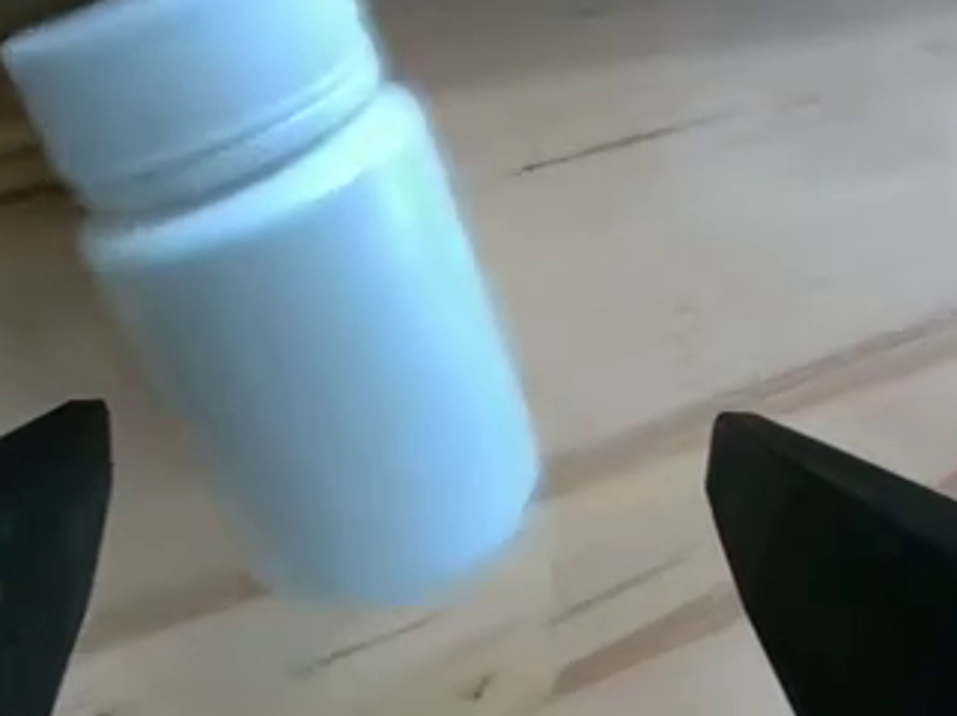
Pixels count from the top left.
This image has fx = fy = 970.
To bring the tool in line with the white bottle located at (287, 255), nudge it left.
